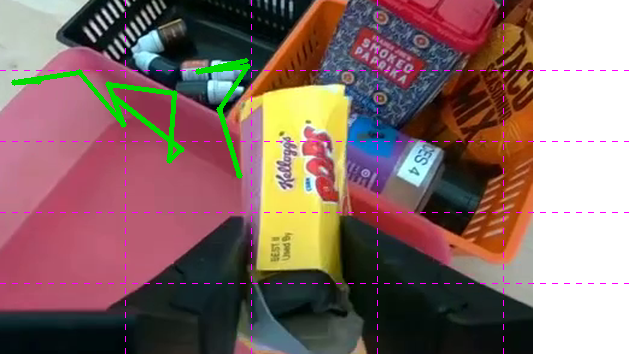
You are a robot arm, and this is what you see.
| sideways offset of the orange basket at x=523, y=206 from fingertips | Right by 10.9 cm. |
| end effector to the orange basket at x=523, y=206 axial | 5.8 cm. |
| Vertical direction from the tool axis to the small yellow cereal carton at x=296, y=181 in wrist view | Up. |
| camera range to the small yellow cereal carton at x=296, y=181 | 9.8 cm. |
